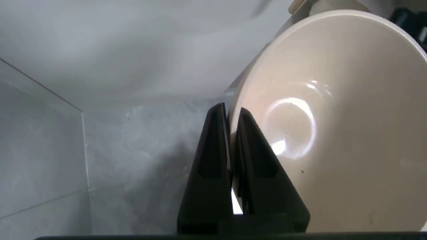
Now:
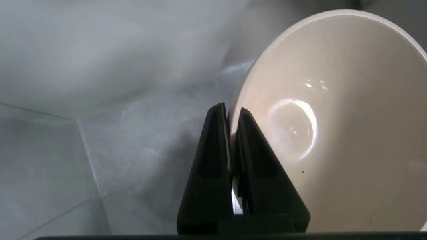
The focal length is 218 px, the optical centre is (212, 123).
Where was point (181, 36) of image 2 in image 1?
[208, 58]
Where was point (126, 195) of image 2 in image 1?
[114, 193]
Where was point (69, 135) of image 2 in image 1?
[73, 126]
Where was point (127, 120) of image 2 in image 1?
[129, 122]
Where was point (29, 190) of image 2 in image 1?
[37, 168]
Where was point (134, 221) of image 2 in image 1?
[117, 221]
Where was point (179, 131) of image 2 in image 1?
[175, 140]
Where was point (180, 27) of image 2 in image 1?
[211, 51]
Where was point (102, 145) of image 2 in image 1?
[100, 141]
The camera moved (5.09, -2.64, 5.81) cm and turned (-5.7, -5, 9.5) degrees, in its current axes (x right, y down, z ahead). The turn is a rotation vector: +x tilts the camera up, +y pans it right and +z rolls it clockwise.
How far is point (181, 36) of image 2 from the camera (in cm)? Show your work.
Match in image 1: (208, 58)
Lens distortion: small
With the camera's turn undone = (208, 58) rotated by (5.7, 5, -9.5) degrees = (214, 34)
Disparity in x = 214 - 181 = 33 px
Pixels from centre = 214 - 212 = 2 px
Depth = (focal length × move right - pixels from centre × move ahead) / disparity = (218 × 5.09 - 2 × 5.81) / 33 = (1109.62 - 11.62) / 33 = 1098 / 33 = 33.3 cm
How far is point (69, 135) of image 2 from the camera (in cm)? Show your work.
Match in image 1: (73, 126)
Lens distortion: small
With the camera's turn undone = (73, 126) rotated by (5.7, 5, -9.5) degrees = (99, 125)
Disparity in x = 99 - 69 = 30 px
Pixels from centre = 99 - 212 = -113 px
Depth = (focal length × move right - pixels from centre × move ahead) / disparity = (218 × 5.09 - (-113) × 5.81) / 30 = (1109.62 - (-656.53)) / 30 = 1766.15 / 30 = 58.9 cm
